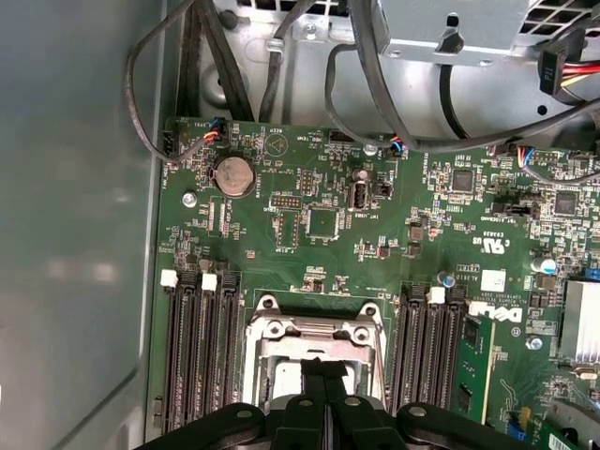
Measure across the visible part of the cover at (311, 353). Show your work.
Actual size ≈ 7.5 cm
Opposite edges: (245, 352), (383, 356)
Size in the image = √((383 - 245)² + (356 - 352)²) = 138 px
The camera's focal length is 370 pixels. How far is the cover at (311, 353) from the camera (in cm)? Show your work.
Depth = focal length · actual size / size in the image = 370 · 7.5 / 138 = 20.1 cm
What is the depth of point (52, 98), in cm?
11.2
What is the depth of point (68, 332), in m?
0.131
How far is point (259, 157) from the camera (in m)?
0.200
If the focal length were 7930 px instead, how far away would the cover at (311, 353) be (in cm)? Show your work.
Depth = focal length · actual size / size in the image = 7930 · 7.5 / 138 = 431.0 cm
